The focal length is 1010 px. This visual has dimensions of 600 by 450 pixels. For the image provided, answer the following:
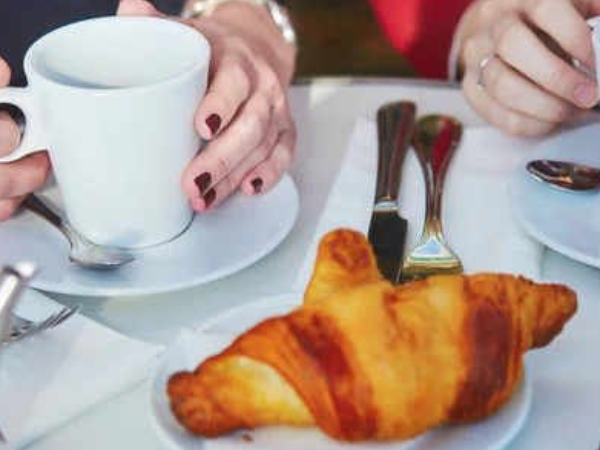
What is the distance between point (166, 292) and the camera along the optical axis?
0.69 metres

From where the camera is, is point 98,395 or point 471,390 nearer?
point 471,390

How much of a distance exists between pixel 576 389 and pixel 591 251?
132mm

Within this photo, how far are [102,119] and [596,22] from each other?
39 centimetres

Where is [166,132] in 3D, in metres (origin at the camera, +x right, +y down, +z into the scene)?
(-0.09, -0.06, 0.67)

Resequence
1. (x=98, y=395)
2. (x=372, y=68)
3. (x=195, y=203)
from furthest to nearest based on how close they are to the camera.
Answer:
(x=372, y=68)
(x=195, y=203)
(x=98, y=395)

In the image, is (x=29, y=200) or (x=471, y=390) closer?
(x=471, y=390)

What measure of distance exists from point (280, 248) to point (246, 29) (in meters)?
0.25

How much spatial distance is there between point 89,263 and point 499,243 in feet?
0.93

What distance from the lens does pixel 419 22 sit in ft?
4.01

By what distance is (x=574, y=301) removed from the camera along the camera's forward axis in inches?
20.9

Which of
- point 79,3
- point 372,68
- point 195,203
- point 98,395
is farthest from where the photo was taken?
point 372,68

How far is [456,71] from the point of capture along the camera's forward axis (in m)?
1.11

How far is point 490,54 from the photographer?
87cm

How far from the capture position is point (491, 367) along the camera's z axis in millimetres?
488

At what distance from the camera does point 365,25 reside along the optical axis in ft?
8.70

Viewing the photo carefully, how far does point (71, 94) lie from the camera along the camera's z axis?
0.64 meters

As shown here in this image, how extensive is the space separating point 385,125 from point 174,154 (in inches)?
9.5

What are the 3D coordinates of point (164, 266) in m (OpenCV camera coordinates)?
(-0.09, 0.03, 0.68)

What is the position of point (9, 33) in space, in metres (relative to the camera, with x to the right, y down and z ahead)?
(-0.33, -0.22, 1.16)

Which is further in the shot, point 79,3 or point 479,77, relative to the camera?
point 79,3

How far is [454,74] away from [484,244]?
43 cm

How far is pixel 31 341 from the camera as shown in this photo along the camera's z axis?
24.4 inches
